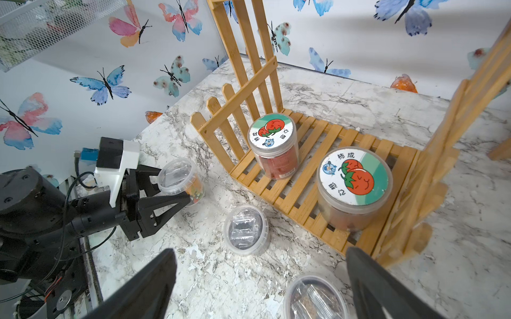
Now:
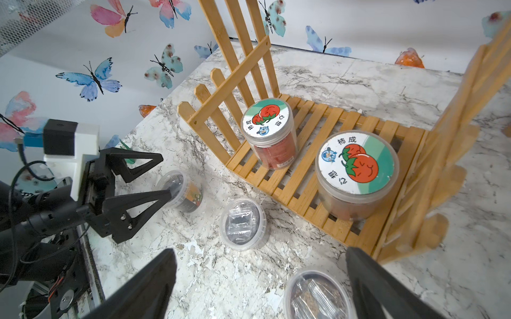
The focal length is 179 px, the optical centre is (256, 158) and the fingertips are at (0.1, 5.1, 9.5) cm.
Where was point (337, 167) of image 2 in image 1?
[336, 179]
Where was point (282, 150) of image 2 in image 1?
[285, 162]
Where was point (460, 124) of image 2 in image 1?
[445, 146]
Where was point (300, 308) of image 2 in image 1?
[299, 311]
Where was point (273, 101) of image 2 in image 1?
[278, 116]
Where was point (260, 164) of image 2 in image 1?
[263, 174]
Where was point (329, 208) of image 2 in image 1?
[328, 218]
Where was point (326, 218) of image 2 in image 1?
[325, 228]
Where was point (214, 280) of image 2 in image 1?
[214, 285]
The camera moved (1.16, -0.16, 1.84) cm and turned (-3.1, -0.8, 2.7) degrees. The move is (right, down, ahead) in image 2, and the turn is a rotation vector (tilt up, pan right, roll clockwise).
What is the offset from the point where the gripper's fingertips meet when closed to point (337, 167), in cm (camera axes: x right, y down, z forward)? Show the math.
In image 1: (336, 179)
Lens distortion: small
With the camera's turn undone = (336, 179) rotated by (3.1, 0.8, -2.7) degrees = (339, 165)
Disparity in x = 339 - 337 = 2 px, too small to triangulate
Depth by eye ≈ 20.4 cm
Right of the camera = (x - centre x) · depth / focal length = (337 - 256) · 20.4 / 179 = 9.2 cm
Down from the camera = (y - centre y) · depth / focal length = (167 - 158) · 20.4 / 179 = 1.0 cm
From the fingertips = (right, down, depth) - fingertips = (9.2, 1.0, 20.4) - (0.1, 5.1, 9.5) = (9.1, -4.1, 10.9) cm
Is that point where the fingertips would close? no
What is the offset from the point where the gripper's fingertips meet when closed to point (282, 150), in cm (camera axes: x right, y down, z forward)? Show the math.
In image 1: (285, 162)
Lens distortion: small
With the camera's turn undone = (285, 162) rotated by (3.1, 0.8, -2.7) degrees = (288, 151)
Disparity in x = 288 - 282 = 6 px, too small to triangulate
Depth by eye ≈ 28.8 cm
Right of the camera = (x - centre x) · depth / focal length = (282 - 256) · 28.8 / 179 = 4.2 cm
Down from the camera = (y - centre y) · depth / focal length = (150 - 158) · 28.8 / 179 = -1.3 cm
From the fingertips = (right, down, depth) - fingertips = (4.2, -1.3, 28.8) - (0.1, 5.1, 9.5) = (4.1, -6.4, 19.3) cm
Is that point where the fingertips would close? no
